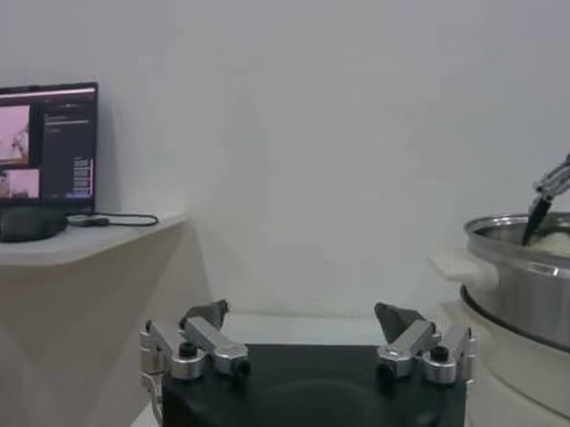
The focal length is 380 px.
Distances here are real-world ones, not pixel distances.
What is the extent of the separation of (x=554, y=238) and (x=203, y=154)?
0.582m

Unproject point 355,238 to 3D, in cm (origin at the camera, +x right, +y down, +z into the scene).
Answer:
(13.2, 4.6, 71.0)

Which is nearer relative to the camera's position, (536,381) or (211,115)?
(536,381)

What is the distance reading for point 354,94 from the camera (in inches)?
27.11

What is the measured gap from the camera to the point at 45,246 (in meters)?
0.462

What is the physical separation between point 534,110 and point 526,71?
6.8 cm

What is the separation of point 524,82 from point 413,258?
13.81 inches

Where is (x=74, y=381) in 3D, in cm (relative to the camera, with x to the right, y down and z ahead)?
(-46.7, 37.3, 84.4)

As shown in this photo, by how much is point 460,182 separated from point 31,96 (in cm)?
84.0

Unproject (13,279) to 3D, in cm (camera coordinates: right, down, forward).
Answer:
(-60.1, 14.5, 84.2)

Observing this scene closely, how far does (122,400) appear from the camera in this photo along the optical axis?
831 mm

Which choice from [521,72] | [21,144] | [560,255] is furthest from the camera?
[21,144]

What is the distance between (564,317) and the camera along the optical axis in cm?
28.5

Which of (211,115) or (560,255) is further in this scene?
(211,115)

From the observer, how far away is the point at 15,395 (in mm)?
877

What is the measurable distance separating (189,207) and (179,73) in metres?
0.260

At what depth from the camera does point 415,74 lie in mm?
668

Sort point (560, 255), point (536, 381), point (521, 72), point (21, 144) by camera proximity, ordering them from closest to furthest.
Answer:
point (560, 255) → point (536, 381) → point (521, 72) → point (21, 144)

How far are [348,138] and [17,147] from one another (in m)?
0.656

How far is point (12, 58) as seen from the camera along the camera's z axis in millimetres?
801

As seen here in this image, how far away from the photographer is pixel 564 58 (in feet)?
2.043

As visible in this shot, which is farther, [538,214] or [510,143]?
[510,143]

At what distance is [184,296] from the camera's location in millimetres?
779
